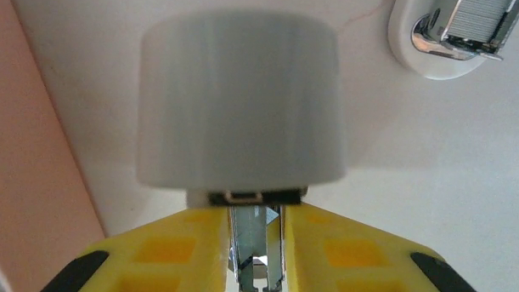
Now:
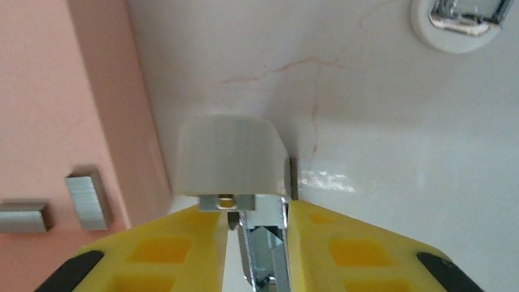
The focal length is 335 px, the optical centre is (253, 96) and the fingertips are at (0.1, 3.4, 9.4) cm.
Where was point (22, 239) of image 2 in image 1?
out of view
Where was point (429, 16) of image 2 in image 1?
[411, 37]
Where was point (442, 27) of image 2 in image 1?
[427, 51]
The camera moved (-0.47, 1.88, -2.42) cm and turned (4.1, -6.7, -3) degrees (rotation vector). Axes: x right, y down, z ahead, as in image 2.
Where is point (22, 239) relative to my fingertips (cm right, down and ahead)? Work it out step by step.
Same point in image 1: out of view, so can't triangulate
Depth by eye: about 15.4 cm
Right of the camera: about -10.8 cm
Down from the camera: about 6.7 cm
Offset = (right, down, depth) - fingertips = (-10.8, 6.7, 15.4) - (0.1, 3.4, 9.4) = (-10.9, 3.3, 6.0) cm
Between the fingers? no
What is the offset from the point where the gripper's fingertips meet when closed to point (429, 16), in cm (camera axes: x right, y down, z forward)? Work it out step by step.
Same point in image 1: (411, 37)
Lens distortion: small
Corrected for the turn = (411, 37) rotated by (-4.1, 6.7, 3) degrees = (463, 68)
Shift in y = 68 - 16 = 52 px
Pixels from centre = 68 - 96 = -28 px
Depth = (focal length * move down - pixels from centre * move ahead) / shift = (335 * 1.88 - (-28) * (-2.42)) / 52 = (629.8 - 67.76) / 52 = 562.04 / 52 = 10.8 cm
Right of the camera = (x - centre x) * depth / focal length = (429 - 253) * 10.8 / 335 = 5.7 cm
Down from the camera = (y - centre y) * depth / focal length = (16 - 96) * 10.8 / 335 = -2.6 cm
Offset = (right, down, depth) - fingertips = (5.7, -2.6, 10.8) - (0.1, 3.4, 9.4) = (5.6, -6.0, 1.4) cm
Between the fingers? no
